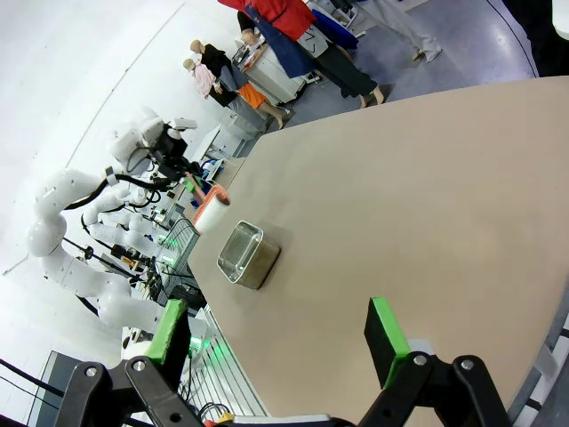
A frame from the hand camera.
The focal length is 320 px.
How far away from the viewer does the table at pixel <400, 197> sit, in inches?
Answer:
About 18 inches
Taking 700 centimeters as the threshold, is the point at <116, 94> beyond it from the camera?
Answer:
No
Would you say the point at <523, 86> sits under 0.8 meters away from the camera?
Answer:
Yes
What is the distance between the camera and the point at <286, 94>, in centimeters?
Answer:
About 407 centimeters
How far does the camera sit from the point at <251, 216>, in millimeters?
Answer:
About 911 millimeters
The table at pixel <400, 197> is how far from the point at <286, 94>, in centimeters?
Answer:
About 397 centimeters
